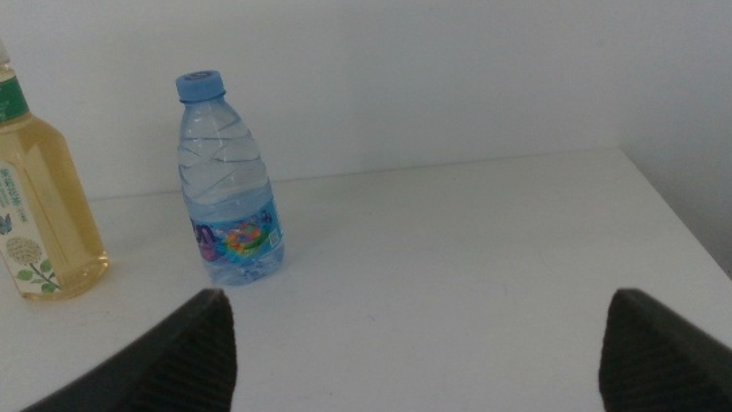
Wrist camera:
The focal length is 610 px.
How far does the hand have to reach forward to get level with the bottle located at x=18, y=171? 31.6 centimeters
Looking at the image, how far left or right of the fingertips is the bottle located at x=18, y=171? Left by 27.6 centimeters
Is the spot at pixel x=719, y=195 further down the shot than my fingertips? No
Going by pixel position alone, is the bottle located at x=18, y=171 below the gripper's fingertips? No
